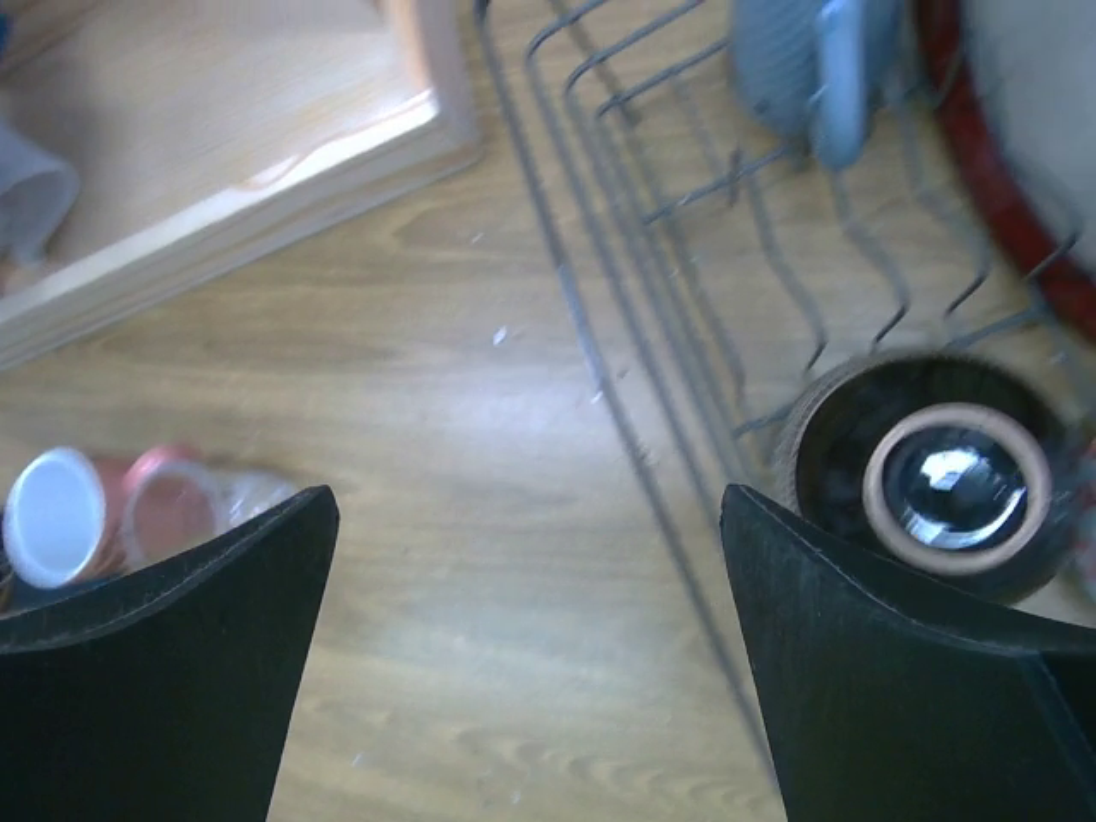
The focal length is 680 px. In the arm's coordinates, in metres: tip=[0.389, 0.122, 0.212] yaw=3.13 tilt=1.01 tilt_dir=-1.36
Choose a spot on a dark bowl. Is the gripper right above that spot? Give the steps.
Dark bowl: at (857, 464)
Where the gripper would land: (672, 491)
Offset right in the picture ≈ 0.079 m
Offset up in the picture ≈ 0.009 m
Picture right, in the arm's axes = (cos(yaw), sin(yaw)) = (cos(3.13), sin(3.13)) = (-1.000, 0.012)
Picture up, in the arm's axes = (-sin(yaw), cos(yaw)) = (-0.012, -1.000)
Move = offset right · picture right + offset up · picture up = 0.079 · (-1.000, 0.012) + 0.009 · (-0.012, -1.000) = (-0.079, -0.008) m
Target = tip + move = (0.389, 0.122) + (-0.079, -0.008) = (0.310, 0.114) m
Length of the move = √((-0.079)² + (-0.008)²) = 0.079 m
Lined up (within 0.02 m)? 0.079 ≥ 0.02, so no
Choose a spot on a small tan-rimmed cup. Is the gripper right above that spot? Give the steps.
Small tan-rimmed cup: at (958, 482)
Where the gripper would land: (672, 491)
Offset right in the picture ≈ 0.108 m
Offset up in the picture ≈ 0.002 m
Picture right, in the arm's axes = (cos(yaw), sin(yaw)) = (cos(3.13), sin(3.13)) = (-1.000, 0.012)
Picture up, in the arm's axes = (-sin(yaw), cos(yaw)) = (-0.012, -1.000)
Move = offset right · picture right + offset up · picture up = 0.108 · (-1.000, 0.012) + 0.002 · (-0.012, -1.000) = (-0.108, -0.001) m
Target = tip + move = (0.389, 0.122) + (-0.108, -0.001) = (0.281, 0.121) m
Length of the move = √((-0.108)² + (-0.001)²) = 0.108 m
Lined up (within 0.02 m)? 0.108 ≥ 0.02, so no
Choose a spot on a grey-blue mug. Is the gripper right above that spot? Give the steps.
Grey-blue mug: at (797, 71)
Where the gripper would land: (672, 491)
Offset right in the picture ≈ 0.066 m
Offset up in the picture ≈ 0.161 m
Picture right, in the arm's axes = (cos(yaw), sin(yaw)) = (cos(3.13), sin(3.13)) = (-1.000, 0.012)
Picture up, in the arm's axes = (-sin(yaw), cos(yaw)) = (-0.012, -1.000)
Move = offset right · picture right + offset up · picture up = 0.066 · (-1.000, 0.012) + 0.161 · (-0.012, -1.000) = (-0.068, -0.160) m
Target = tip + move = (0.389, 0.122) + (-0.068, -0.160) = (0.321, -0.038) m
Length of the move = √((-0.068)² + (-0.160)²) = 0.174 m
Lined up (within 0.02 m)? 0.174 ≥ 0.02, so no
